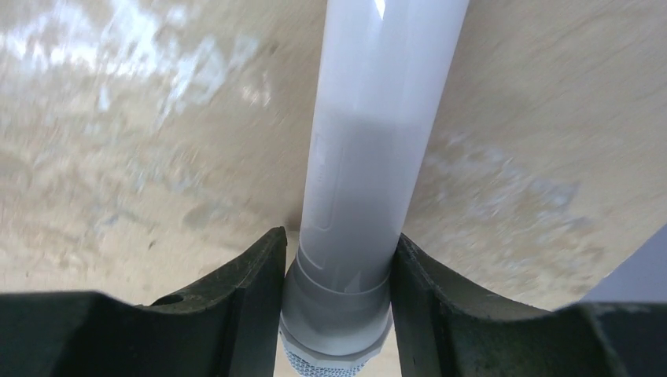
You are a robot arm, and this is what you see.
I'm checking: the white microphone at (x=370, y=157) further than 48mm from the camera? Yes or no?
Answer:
yes
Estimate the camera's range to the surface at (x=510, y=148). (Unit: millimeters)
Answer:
Roughly 130mm from the viewpoint.
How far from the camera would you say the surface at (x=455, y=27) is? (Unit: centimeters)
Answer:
8.7cm.
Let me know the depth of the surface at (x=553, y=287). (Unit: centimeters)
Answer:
About 18.5cm.
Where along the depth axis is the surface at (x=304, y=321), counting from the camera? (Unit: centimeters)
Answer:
12.2cm from the camera.
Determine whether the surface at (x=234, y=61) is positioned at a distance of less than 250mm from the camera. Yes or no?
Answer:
yes
